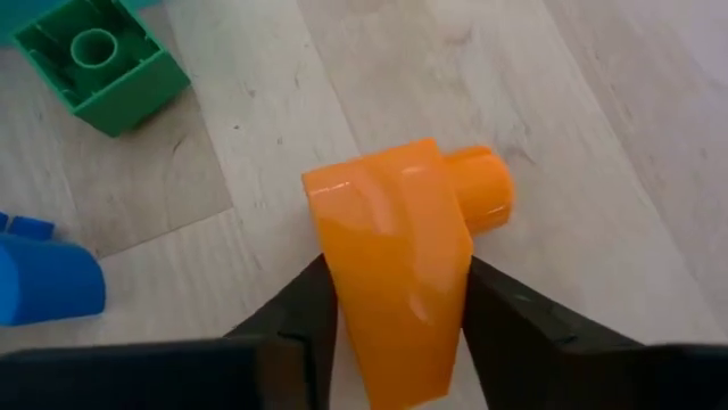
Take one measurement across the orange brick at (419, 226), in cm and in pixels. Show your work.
Real size ≈ 5.3 cm
Edges: (395, 148), (457, 344)
Size in pixels = sqrt((457 - 395)^2 + (344 - 148)^2) = 206 px
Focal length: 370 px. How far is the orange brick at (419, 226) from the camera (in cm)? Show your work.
Distance = focal length * real size / size in pixels = 370 * 5.3 / 206 = 9.5 cm
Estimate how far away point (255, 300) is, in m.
0.114
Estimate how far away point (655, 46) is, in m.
0.144
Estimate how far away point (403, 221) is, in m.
0.090
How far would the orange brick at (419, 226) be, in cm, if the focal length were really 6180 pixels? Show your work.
Distance = focal length * real size / size in pixels = 6180 * 5.3 / 206 = 159.0 cm
